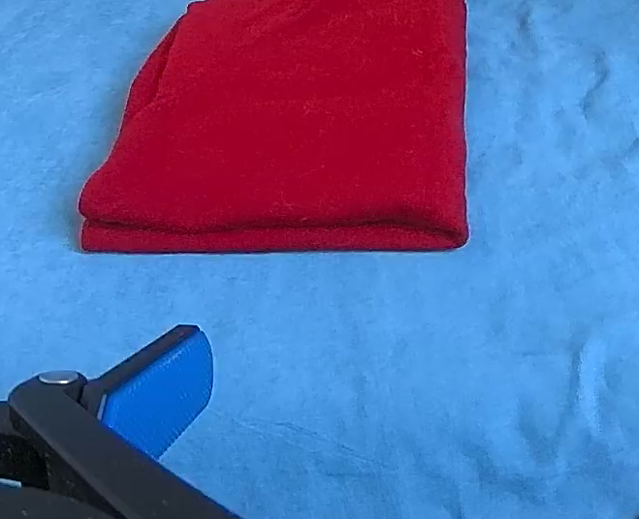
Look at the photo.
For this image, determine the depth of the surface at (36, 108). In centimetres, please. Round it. approximately 55 cm
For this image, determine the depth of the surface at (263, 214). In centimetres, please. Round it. approximately 41 cm
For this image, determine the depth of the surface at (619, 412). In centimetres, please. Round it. approximately 31 cm
